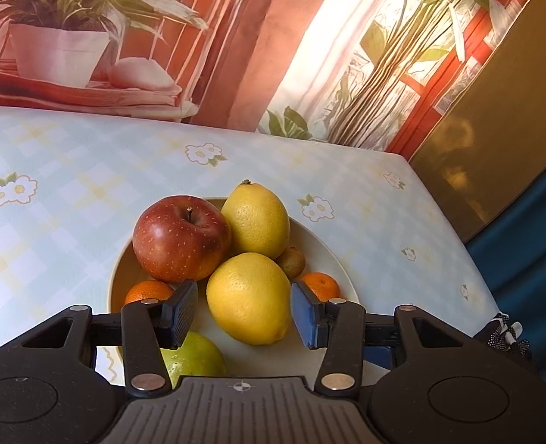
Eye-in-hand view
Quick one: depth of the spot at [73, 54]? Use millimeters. About 292 mm.
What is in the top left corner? It is a potted plant in a pale pink pot.
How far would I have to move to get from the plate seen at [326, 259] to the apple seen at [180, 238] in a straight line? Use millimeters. Just about 136 mm.
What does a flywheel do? A flywheel stores rotational energy and helps keep a machine's speed steady.
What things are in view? Fruit, round dish, flowered tablecloth, potted plant, black gripper
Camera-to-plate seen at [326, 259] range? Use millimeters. Close to 271 mm.
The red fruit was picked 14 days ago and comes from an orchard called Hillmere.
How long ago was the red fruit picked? 14 days ago
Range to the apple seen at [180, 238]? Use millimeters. It's 179 mm away.
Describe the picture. A black gripper reaches over a round dish of mixed fruit on a pale tablecloth with a flower pattern.
